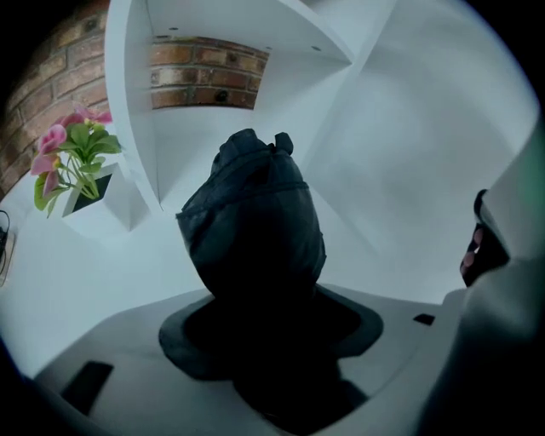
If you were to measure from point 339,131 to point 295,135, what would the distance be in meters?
0.101

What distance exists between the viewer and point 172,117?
0.667ft

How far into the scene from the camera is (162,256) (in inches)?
4.82

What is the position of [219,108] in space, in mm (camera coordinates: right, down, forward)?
(-138, -293, 259)

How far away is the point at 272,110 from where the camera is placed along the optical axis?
0.911 feet

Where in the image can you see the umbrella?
(255, 229)

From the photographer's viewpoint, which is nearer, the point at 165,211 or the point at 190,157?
the point at 165,211

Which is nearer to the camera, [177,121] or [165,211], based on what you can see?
[165,211]

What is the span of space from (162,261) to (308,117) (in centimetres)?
34.6

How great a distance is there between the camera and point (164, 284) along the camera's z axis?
11.0cm

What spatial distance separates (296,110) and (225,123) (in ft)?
0.636

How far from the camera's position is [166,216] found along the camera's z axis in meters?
0.145

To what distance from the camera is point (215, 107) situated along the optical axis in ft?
0.828

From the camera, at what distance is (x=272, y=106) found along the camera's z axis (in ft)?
0.889

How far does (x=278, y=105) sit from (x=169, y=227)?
35.2 centimetres

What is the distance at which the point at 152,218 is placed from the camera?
13.6 centimetres

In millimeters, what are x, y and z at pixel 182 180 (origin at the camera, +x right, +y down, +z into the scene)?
(-146, -66, 180)
